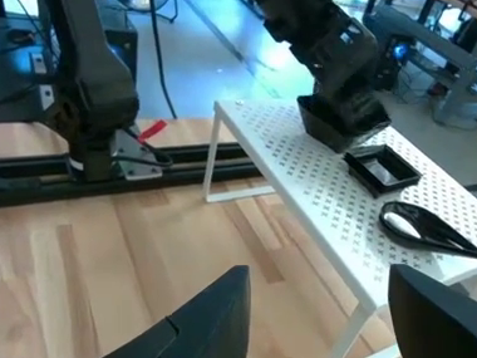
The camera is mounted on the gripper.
Determine the axial distance between the fingertips and the platform at (x=305, y=152). I need it in millimeters. Say it as you would aloud. -> Three hundred fifty-five millimetres
Sighting down the gripper, is the platform at (x=305, y=152) within 20 millimetres of that line? Answer yes or no. -> No
